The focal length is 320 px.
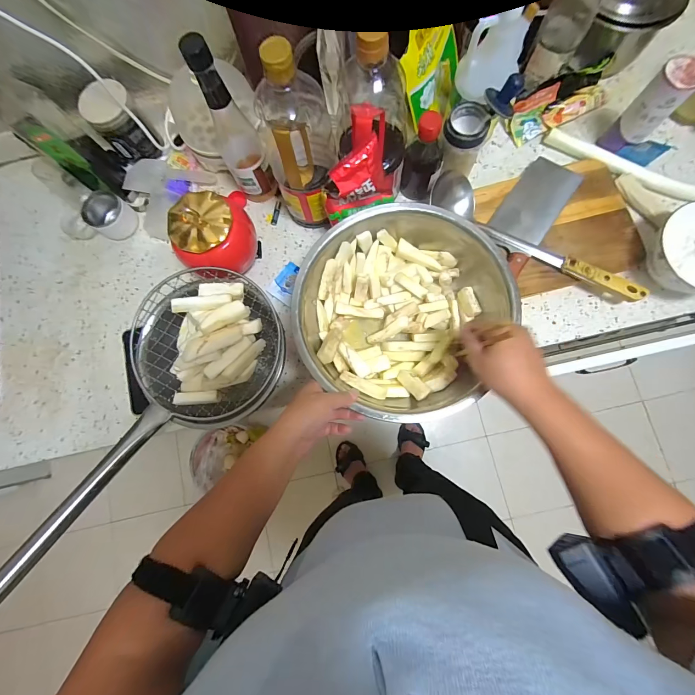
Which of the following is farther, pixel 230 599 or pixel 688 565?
pixel 230 599

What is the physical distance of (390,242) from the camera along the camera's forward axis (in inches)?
19.36

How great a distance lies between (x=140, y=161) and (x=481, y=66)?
590 millimetres

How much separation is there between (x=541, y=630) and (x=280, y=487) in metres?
0.245

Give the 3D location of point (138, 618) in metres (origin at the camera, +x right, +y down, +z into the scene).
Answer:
(-0.157, 0.205, 0.243)

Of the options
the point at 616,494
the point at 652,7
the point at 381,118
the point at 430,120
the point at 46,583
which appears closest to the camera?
the point at 616,494

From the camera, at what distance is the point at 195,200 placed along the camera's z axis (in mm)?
476

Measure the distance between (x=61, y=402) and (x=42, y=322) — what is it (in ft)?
0.496

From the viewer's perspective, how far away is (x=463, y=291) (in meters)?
0.496

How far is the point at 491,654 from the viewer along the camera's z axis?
0.523 ft

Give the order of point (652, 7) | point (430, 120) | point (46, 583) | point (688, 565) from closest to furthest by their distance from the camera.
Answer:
point (688, 565)
point (430, 120)
point (652, 7)
point (46, 583)

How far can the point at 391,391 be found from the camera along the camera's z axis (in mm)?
479

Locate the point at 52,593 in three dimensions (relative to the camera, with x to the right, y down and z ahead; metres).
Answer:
(-1.200, 0.999, 1.311)

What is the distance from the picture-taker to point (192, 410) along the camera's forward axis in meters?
0.458

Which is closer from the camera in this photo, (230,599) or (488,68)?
(230,599)

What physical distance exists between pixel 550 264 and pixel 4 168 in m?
1.028

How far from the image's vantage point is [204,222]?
46.9cm

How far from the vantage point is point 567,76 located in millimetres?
558

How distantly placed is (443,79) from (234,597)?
754mm

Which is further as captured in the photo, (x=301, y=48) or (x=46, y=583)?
(x=46, y=583)

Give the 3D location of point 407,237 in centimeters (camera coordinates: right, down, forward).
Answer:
(9.6, -17.5, 51.6)

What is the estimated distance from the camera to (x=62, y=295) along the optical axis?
1.908ft

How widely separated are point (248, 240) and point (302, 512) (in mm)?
994
